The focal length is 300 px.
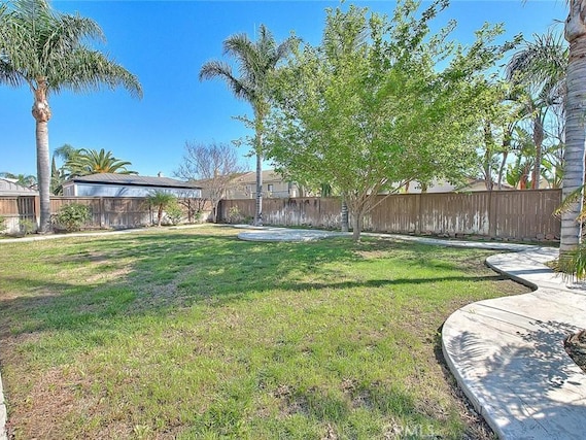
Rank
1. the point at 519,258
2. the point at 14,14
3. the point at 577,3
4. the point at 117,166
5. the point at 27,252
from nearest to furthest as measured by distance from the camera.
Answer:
the point at 577,3 → the point at 519,258 → the point at 27,252 → the point at 14,14 → the point at 117,166

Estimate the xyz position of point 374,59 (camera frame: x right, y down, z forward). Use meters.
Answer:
(2.05, -4.03, 7.40)

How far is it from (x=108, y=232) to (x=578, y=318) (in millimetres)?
16931

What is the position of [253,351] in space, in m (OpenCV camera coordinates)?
(-0.37, 1.26, 2.82)

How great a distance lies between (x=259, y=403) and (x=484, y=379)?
176cm

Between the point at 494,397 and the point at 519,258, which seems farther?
the point at 519,258

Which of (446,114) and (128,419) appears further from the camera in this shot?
(446,114)

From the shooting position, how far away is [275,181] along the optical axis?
2924 cm

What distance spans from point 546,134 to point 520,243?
19.2ft

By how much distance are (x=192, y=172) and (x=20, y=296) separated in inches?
718

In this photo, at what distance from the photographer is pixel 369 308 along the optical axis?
389cm

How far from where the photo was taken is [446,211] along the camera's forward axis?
11421mm

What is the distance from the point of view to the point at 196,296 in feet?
14.9

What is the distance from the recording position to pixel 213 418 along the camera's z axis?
199cm

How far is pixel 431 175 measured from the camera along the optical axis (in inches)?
326

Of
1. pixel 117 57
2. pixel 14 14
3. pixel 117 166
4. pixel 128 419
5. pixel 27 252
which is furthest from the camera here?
pixel 117 166

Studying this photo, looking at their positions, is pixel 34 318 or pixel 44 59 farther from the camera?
pixel 44 59

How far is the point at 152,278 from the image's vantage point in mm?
5584

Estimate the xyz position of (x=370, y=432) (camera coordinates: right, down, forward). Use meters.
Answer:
(0.49, 1.34, 1.86)

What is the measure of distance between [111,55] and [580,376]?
18.1 metres

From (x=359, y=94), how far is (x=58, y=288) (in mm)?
7173

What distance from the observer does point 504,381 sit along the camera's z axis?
2.30 meters

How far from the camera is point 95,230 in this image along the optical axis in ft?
51.3
